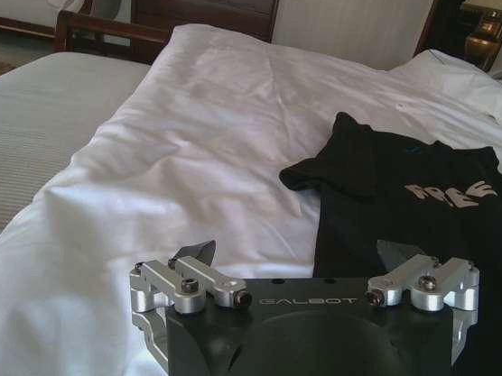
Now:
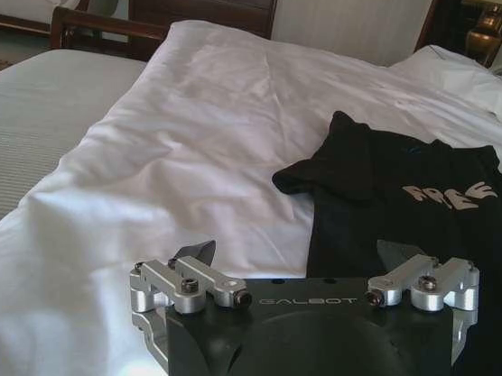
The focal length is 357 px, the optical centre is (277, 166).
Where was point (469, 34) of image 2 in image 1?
[468, 39]
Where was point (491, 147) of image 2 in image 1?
[491, 148]
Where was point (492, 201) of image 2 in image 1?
[492, 200]
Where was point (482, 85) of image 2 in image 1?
[481, 88]
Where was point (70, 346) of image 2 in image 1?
[92, 329]
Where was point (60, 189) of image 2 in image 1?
[74, 184]
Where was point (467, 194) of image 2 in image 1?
[467, 193]
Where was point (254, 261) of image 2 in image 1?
[263, 253]
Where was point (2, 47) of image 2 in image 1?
[5, 50]
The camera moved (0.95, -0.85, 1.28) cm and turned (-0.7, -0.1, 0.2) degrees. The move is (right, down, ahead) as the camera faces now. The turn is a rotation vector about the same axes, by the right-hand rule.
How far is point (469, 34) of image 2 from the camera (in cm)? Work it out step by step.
In image 1: (468, 39)
Lens distortion: small
With the camera's turn undone = (468, 39) rotated by (0.7, 0.1, -0.2) degrees = (469, 33)
Disparity in y = 33 - 34 = -1 px, too small to triangulate
Estimated depth: about 240.1 cm
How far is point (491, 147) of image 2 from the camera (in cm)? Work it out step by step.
In image 1: (491, 148)
Lens distortion: small
With the camera's turn undone = (491, 148) rotated by (0.7, 0.1, -0.2) degrees = (492, 143)
Disparity in y = 143 - 147 = -4 px, too small to triangulate
Estimated depth: about 67.7 cm
